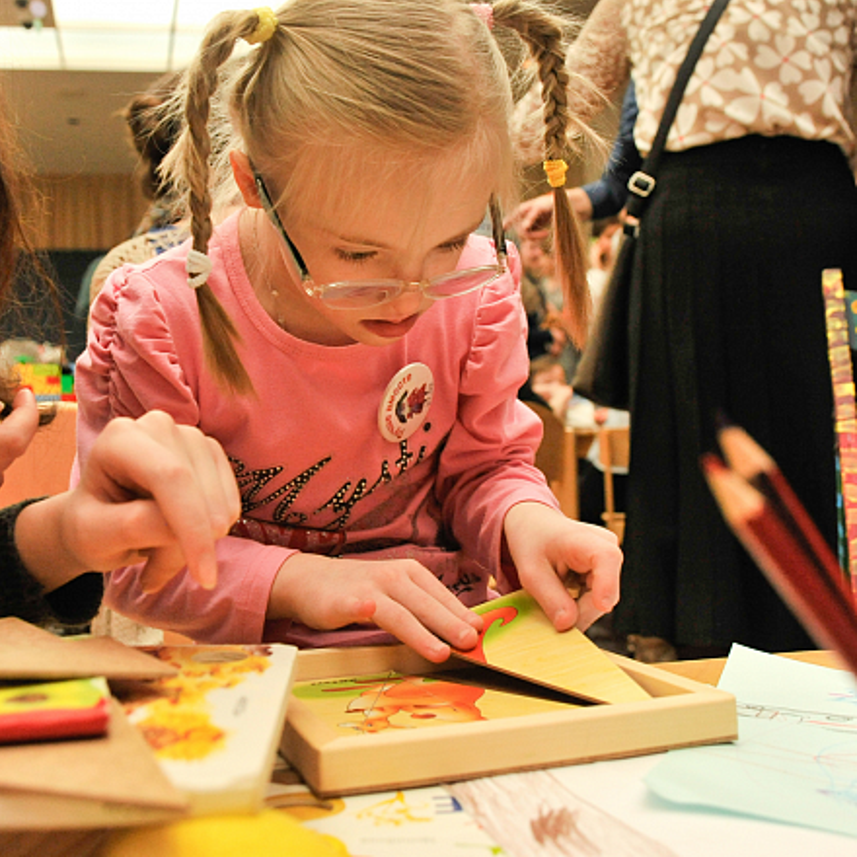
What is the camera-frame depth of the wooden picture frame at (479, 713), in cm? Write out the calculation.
Edge pixels: (283, 724), (735, 701)
Actual span across the view: about 20.5 cm
Span in the image = sqrt((735 - 283)^2 + (724 - 701)^2) = 453 px
Focal length: about 950 px
Distance from the camera = focal length * actual span / span in the image = 950 * 20.5 / 453 = 43.0 cm
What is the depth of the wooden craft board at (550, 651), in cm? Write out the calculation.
Edge pixels: (479, 637), (648, 697)
Actual span across the view: about 10.7 cm
Span in the image = sqrt((648 - 479)^2 + (697 - 637)^2) = 179 px
Distance from the camera = focal length * actual span / span in the image = 950 * 10.7 / 179 = 56.8 cm
